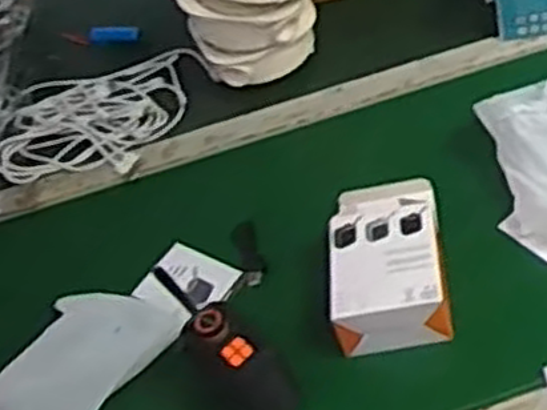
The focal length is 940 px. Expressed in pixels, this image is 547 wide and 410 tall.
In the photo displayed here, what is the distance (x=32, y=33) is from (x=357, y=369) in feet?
2.413

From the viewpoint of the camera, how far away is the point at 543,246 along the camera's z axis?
89.7 cm

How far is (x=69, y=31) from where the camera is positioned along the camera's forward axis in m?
1.316

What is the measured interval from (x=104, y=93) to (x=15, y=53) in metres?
0.179

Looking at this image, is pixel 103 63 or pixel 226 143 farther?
pixel 103 63

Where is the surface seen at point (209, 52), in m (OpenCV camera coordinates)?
(-0.077, -0.184, 1.141)

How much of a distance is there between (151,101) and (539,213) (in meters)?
0.546

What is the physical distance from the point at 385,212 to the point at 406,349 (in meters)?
0.131

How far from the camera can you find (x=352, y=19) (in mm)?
1185

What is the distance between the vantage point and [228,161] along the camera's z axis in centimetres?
109.6

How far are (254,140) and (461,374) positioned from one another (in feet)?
1.293

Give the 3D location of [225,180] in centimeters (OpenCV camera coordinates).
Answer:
(-5.3, -2.8, 107.3)

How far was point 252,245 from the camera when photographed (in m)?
1.015

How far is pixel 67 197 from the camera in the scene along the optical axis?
1164mm

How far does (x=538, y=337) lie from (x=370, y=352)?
0.154 metres

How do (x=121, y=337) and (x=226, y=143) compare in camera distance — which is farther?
(x=226, y=143)

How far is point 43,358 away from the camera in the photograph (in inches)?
37.60

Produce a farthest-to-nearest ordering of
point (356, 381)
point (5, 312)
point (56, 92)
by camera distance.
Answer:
1. point (56, 92)
2. point (5, 312)
3. point (356, 381)

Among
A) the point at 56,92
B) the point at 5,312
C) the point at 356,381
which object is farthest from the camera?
the point at 56,92

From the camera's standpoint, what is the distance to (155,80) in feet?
4.029

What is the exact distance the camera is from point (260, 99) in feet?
3.826

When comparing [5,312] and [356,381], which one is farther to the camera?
[5,312]

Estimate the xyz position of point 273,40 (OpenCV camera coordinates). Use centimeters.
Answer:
(-0.1, -19.1, 109.1)
